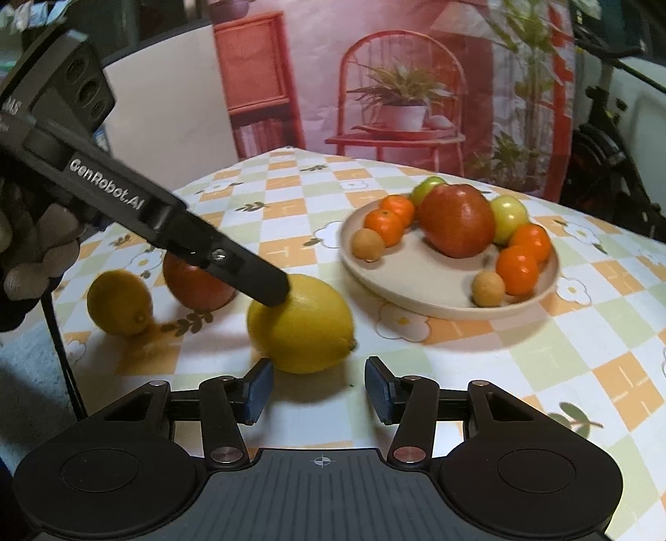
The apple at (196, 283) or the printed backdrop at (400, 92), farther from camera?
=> the printed backdrop
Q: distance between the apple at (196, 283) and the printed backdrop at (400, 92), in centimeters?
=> 87.6 centimeters
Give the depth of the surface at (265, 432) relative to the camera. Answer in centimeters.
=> 15.4 centimeters
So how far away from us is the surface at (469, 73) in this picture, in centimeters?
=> 71.0 centimeters
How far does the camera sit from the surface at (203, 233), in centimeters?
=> 11.3 centimeters
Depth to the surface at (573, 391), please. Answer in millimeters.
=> 136 millimeters
